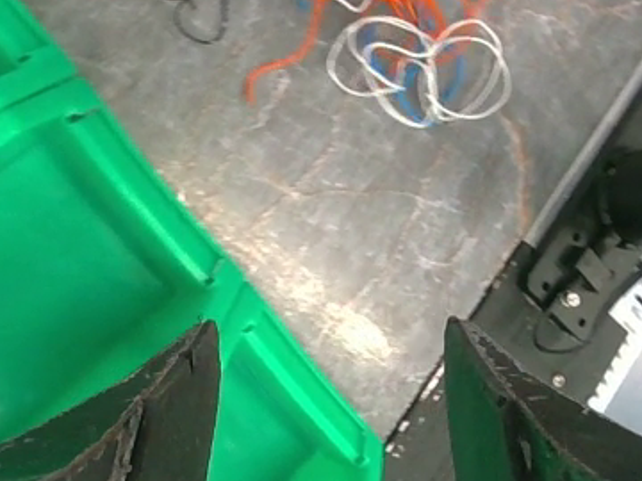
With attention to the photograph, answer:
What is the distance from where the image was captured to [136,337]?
347mm

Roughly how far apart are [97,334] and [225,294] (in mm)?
74

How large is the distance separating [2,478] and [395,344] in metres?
0.35

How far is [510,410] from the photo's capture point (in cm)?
9.5

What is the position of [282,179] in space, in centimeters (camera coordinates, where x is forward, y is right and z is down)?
(38.4, -2.1, -3.4)

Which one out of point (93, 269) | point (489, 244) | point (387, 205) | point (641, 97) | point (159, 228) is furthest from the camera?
point (641, 97)

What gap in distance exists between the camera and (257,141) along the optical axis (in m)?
0.38

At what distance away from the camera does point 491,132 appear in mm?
438

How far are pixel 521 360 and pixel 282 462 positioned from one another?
0.17 metres

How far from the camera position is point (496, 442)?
0.10 meters

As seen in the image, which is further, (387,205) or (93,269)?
(387,205)

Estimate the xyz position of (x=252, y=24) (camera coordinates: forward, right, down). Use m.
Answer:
(0.375, -0.037, -0.116)

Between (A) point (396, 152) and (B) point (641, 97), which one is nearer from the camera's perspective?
(A) point (396, 152)

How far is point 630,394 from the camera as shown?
485 mm

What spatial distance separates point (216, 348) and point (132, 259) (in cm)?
22.1

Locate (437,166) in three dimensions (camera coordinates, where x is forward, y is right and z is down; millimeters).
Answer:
(422, 71, -45)

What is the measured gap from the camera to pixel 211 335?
0.462 ft

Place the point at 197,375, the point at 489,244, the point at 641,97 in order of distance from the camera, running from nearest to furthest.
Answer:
the point at 197,375 < the point at 489,244 < the point at 641,97

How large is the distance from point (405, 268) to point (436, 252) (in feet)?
0.07

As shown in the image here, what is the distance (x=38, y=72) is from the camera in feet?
0.94

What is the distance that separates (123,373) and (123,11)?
0.18 m

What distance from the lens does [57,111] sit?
287 millimetres

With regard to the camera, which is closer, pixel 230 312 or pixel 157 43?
pixel 230 312
